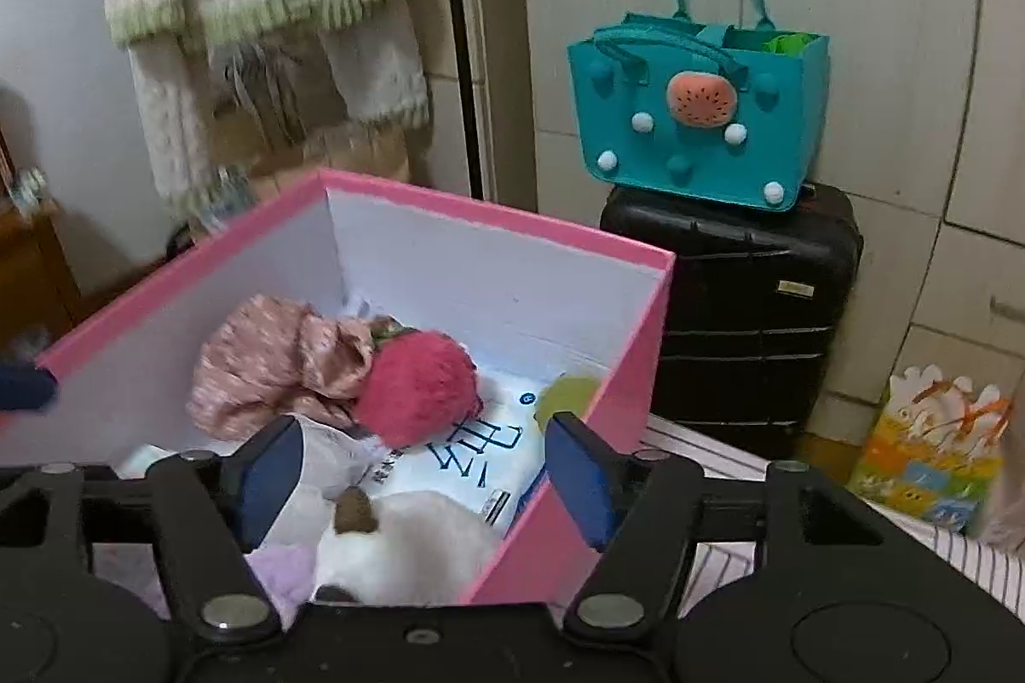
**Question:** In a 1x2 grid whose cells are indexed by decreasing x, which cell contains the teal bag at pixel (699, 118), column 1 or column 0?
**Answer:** Column 0

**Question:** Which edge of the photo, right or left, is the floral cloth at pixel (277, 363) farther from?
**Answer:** Right

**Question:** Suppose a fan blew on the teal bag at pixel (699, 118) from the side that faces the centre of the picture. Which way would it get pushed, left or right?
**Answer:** Right

